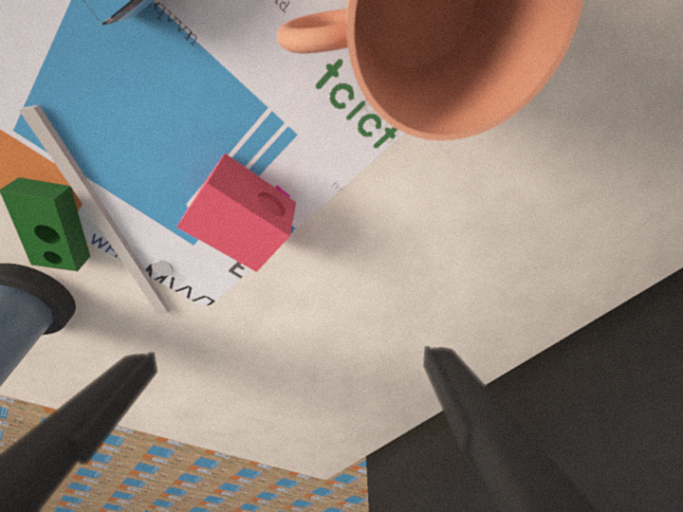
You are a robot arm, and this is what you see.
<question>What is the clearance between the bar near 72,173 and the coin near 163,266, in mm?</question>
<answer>9 mm.</answer>
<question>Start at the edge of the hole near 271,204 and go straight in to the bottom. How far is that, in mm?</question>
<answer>5 mm.</answer>
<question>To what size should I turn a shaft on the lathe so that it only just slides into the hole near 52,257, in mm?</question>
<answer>15 mm.</answer>
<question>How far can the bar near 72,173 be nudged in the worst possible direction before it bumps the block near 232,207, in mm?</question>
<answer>86 mm.</answer>
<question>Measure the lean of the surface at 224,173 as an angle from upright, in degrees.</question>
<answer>0°.</answer>
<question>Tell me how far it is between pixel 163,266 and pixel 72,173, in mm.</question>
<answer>111 mm.</answer>
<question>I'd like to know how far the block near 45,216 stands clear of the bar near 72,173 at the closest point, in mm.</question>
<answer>6 mm.</answer>
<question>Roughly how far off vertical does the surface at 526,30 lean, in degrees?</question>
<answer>2°.</answer>
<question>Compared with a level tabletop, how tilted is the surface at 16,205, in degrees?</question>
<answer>0°.</answer>
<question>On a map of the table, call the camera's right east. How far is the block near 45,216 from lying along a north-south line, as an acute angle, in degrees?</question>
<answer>12°.</answer>
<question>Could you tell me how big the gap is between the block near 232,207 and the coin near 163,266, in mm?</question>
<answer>89 mm.</answer>
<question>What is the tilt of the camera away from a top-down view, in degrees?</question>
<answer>39°.</answer>
